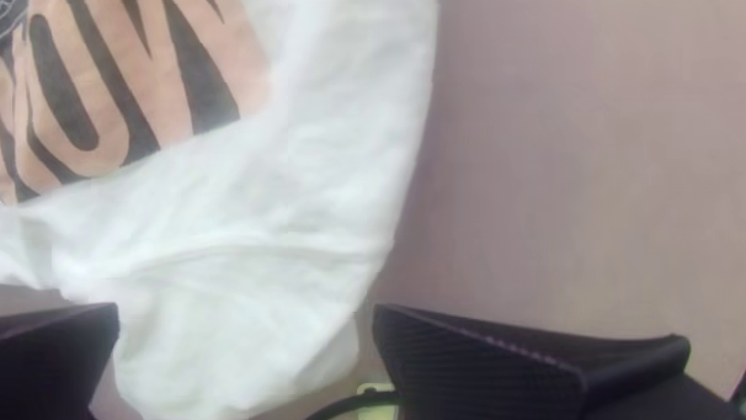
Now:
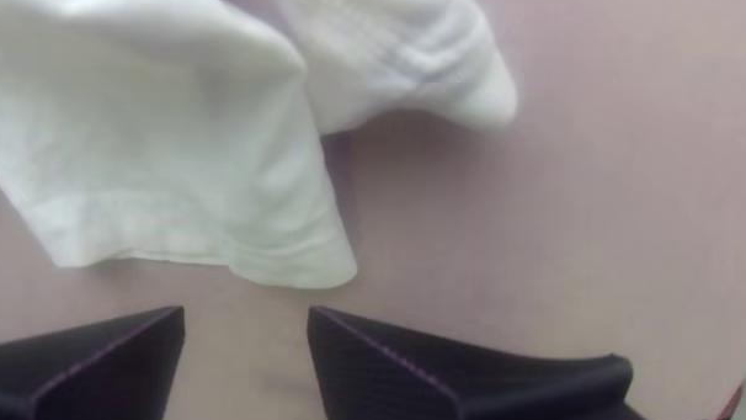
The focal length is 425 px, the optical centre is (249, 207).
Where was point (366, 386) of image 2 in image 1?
on the gripper
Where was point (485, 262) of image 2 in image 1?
out of view
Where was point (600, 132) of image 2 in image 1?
out of view
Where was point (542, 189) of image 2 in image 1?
out of view
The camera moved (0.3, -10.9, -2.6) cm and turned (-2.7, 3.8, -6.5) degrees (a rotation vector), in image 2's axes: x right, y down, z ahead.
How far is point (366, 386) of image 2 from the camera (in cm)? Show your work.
In image 1: it moves with the camera, so can't triangulate
Depth ≈ 7.2 cm
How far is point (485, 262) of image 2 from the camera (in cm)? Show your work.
In image 1: out of view, so can't triangulate
Depth ≈ 14.4 cm
